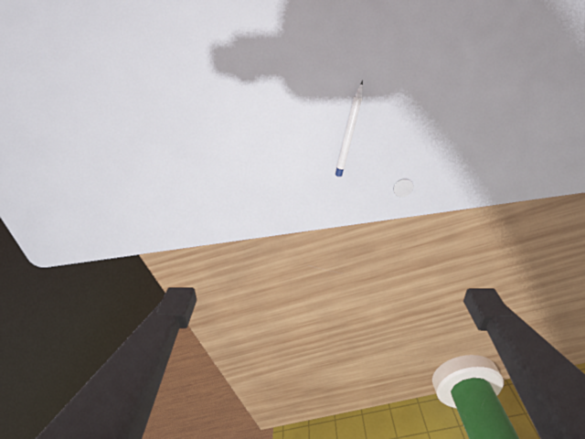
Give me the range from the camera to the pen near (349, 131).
~329 millimetres
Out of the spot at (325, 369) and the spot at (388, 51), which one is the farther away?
the spot at (325, 369)
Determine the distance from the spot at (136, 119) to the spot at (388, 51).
~231 millimetres
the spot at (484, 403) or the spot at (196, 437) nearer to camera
the spot at (484, 403)
